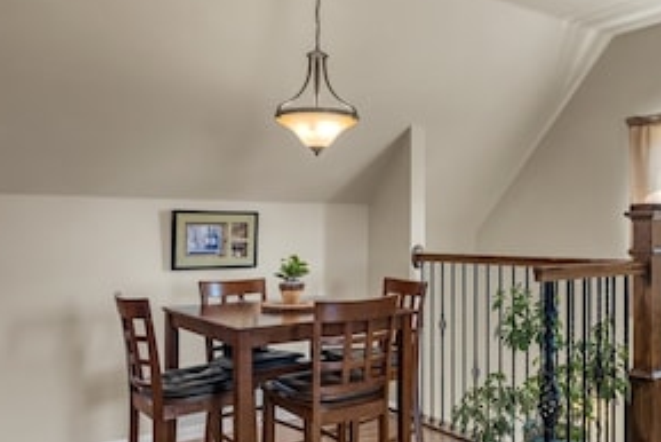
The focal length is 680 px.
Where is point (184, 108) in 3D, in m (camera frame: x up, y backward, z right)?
(0.59, -3.84, -0.77)

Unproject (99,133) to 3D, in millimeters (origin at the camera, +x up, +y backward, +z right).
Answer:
(444, -3782, -1188)

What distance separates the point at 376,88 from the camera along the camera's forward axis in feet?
13.6

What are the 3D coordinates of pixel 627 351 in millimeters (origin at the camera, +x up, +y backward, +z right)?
(-599, -2936, 1373)

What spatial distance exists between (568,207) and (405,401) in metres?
2.35

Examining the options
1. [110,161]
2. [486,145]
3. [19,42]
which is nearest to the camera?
[19,42]

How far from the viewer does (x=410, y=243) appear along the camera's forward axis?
454 cm

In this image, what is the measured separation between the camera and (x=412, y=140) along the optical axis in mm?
4568

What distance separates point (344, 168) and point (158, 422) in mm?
2328

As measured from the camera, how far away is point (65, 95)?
354cm

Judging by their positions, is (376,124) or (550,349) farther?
(376,124)

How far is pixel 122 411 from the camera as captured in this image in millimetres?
4113

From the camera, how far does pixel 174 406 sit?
2.85m

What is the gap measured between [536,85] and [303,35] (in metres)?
1.83

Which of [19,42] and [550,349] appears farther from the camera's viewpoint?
[19,42]

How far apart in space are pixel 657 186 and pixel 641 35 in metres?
1.02

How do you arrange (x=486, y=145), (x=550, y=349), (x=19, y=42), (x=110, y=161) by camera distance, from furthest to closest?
1. (x=486, y=145)
2. (x=110, y=161)
3. (x=19, y=42)
4. (x=550, y=349)

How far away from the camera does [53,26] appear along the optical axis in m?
3.24

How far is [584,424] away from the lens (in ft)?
9.41

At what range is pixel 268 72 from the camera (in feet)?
12.6

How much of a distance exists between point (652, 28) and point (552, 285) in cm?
252

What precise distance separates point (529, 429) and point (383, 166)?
2.29 m

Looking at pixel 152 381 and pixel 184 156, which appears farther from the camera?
pixel 184 156
